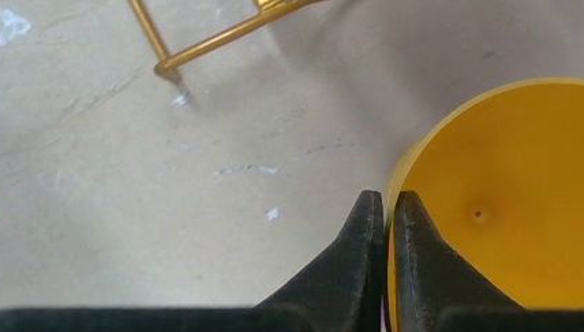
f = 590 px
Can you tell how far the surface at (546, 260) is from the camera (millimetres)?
The depth is 174 mm.
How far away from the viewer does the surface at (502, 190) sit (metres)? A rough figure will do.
0.18 m or so.
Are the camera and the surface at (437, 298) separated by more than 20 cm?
No
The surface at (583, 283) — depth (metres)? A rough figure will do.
The depth is 0.16 m.
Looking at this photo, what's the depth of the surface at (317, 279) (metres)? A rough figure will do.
The depth is 0.09 m.
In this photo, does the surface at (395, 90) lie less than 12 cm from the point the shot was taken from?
No
